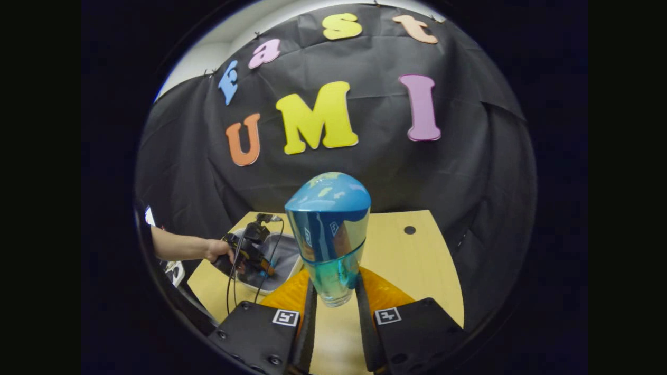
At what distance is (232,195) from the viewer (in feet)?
3.472

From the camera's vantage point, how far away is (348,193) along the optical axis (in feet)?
0.244

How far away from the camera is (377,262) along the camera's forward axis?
51.1 cm

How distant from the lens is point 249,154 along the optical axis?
0.883 m

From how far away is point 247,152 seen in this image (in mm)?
880

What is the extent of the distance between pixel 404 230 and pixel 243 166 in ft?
3.224

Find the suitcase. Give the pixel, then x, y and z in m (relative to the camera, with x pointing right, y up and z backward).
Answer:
[284,272], at (-0.173, -0.339, -0.497)

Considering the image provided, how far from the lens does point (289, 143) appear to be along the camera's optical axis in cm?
76.3

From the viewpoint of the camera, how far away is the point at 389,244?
0.589 meters

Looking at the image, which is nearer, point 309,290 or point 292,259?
point 309,290

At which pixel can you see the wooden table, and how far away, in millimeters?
(414, 262), 467 millimeters

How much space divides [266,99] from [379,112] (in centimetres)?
57.8

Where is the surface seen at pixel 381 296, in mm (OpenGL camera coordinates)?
(31, -81, -84)

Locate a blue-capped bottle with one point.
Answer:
[330, 230]

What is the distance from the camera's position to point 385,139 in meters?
0.646

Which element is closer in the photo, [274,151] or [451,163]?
[451,163]

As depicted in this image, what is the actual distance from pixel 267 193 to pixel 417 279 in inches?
35.90

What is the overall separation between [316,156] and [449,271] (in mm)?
761

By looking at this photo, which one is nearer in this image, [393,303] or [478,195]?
[393,303]

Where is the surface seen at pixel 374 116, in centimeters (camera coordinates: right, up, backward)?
(17.0, 33.7, -62.1)
